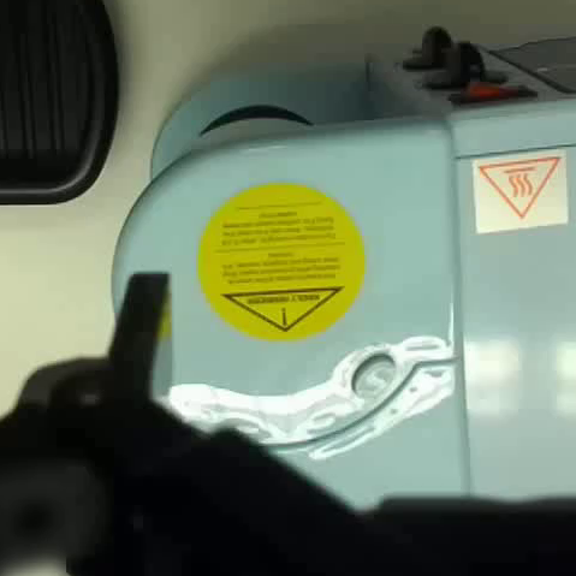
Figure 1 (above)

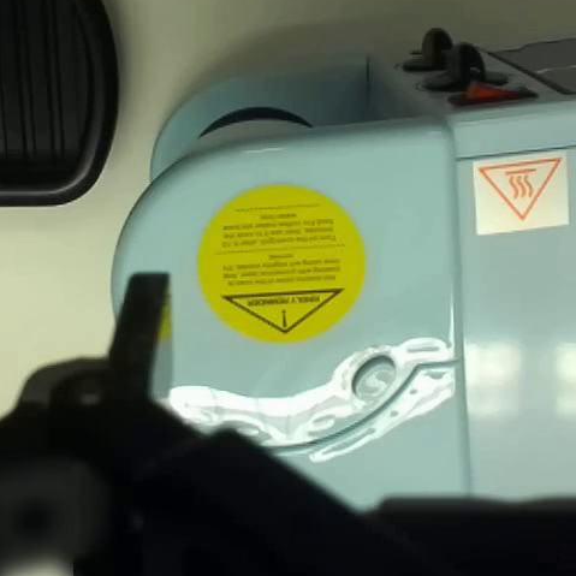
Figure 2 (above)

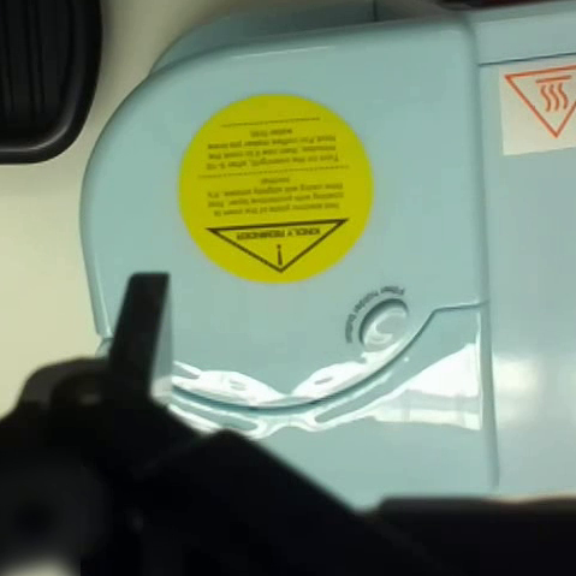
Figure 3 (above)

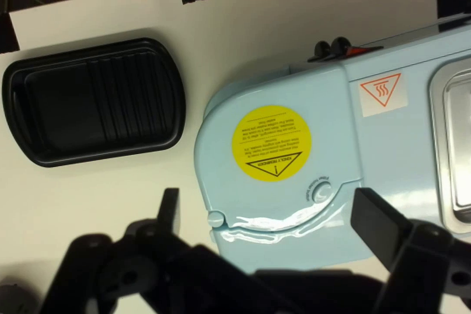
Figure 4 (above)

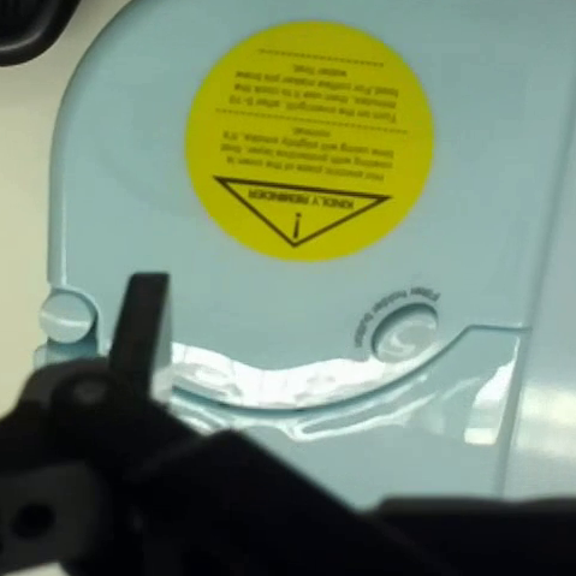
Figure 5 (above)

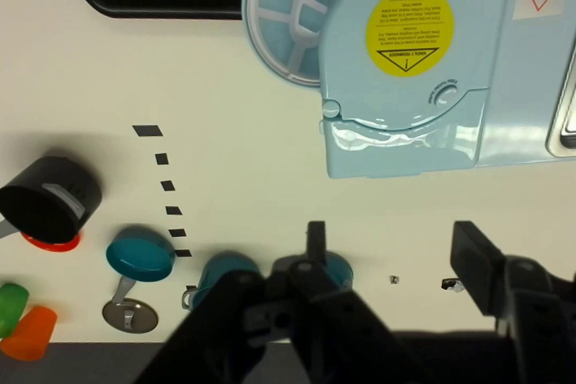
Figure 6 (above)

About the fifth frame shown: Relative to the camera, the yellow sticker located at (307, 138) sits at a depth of nine inches.
